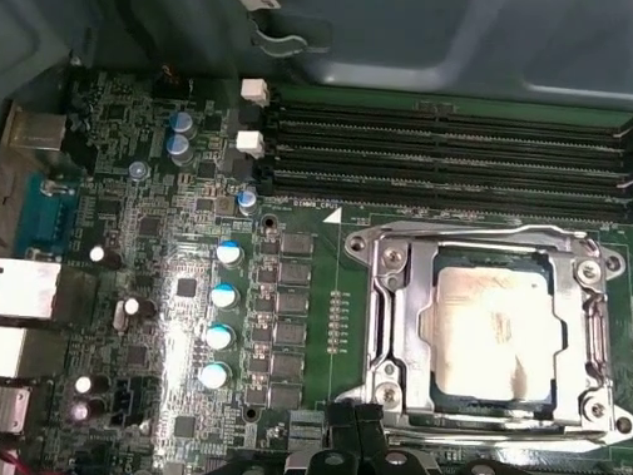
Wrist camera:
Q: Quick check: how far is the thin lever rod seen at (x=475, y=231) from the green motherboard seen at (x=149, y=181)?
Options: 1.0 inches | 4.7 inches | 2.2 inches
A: 4.7 inches
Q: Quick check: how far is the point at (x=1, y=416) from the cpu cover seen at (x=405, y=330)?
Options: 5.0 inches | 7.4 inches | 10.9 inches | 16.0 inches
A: 5.0 inches
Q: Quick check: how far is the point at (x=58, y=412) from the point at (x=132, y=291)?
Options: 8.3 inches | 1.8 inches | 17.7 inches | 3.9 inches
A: 1.8 inches
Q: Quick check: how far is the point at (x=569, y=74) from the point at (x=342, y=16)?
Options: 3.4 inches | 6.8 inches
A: 3.4 inches
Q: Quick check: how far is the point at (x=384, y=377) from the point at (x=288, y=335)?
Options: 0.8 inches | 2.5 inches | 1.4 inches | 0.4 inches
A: 1.4 inches
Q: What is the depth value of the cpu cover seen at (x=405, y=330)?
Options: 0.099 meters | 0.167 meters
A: 0.167 meters
